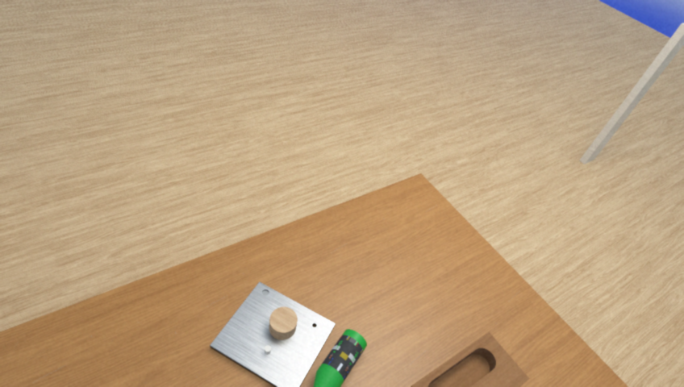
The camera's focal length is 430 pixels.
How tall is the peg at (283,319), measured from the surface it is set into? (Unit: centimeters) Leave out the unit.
3.2
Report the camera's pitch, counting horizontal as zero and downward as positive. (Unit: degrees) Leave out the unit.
46
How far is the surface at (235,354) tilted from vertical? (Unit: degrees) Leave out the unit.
89
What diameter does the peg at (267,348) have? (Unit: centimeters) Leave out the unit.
1.2
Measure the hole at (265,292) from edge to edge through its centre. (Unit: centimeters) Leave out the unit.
1.4
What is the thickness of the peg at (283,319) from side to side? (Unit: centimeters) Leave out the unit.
5.3
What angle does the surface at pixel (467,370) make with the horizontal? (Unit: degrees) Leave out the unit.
0
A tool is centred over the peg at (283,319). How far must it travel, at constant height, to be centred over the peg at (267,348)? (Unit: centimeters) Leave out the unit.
5.5
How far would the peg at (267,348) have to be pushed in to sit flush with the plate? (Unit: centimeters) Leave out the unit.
1.3
